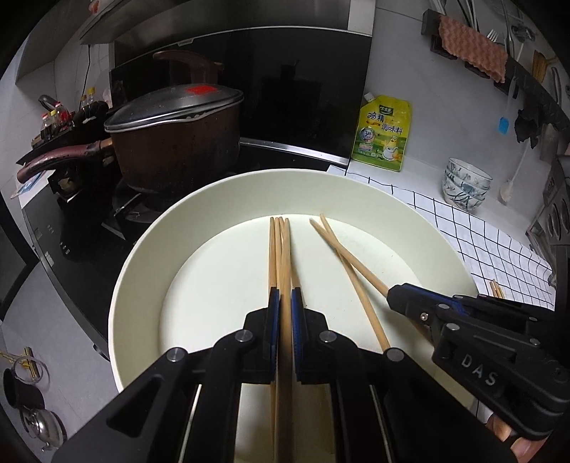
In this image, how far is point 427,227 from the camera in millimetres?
191

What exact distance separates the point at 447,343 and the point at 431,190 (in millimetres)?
474

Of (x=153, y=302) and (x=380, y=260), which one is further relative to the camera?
(x=380, y=260)

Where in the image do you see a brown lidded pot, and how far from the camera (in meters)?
(178, 142), 0.189 meters

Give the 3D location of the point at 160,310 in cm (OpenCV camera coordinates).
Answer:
(-10.9, 6.2, 16.2)

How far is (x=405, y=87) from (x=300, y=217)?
0.416m

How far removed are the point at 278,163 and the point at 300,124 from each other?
0.109 m

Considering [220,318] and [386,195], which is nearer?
[220,318]

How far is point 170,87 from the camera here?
19.9 centimetres

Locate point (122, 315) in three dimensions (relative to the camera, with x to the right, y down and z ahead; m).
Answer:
(-0.107, 0.050, 0.108)

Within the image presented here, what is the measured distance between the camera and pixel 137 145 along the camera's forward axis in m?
0.177

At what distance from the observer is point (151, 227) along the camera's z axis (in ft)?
0.506

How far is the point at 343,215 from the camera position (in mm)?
255

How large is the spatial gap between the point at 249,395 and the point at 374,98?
21.68 inches

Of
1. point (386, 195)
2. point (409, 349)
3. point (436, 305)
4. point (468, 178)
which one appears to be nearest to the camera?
point (436, 305)

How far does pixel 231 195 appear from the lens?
0.721 feet

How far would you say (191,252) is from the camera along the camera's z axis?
0.207m

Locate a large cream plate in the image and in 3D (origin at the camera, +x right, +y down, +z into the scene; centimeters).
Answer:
[150, 256], at (-10.9, 1.5, 15.2)

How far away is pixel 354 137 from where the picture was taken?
0.410 m
